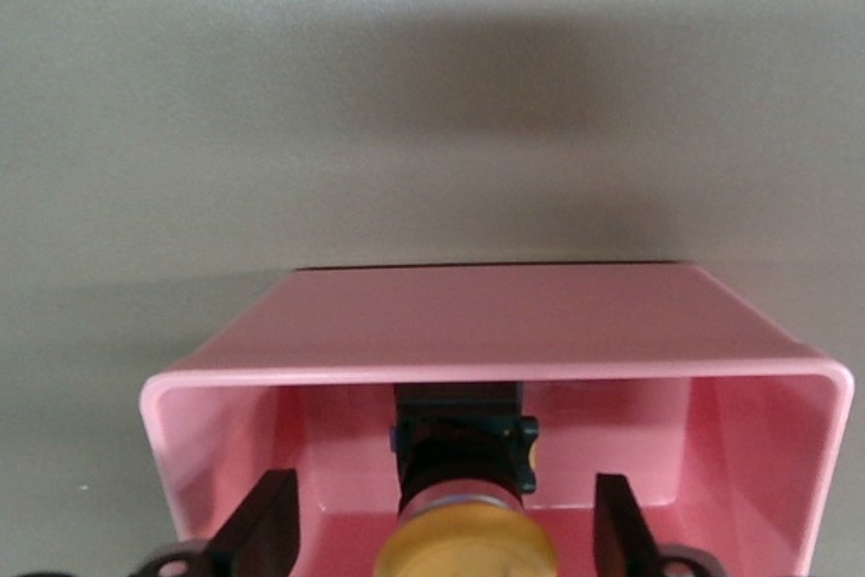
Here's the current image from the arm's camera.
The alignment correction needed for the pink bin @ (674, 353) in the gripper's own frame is 4.9 cm right and 4.4 cm up.
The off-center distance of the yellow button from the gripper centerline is 0.5 cm right.
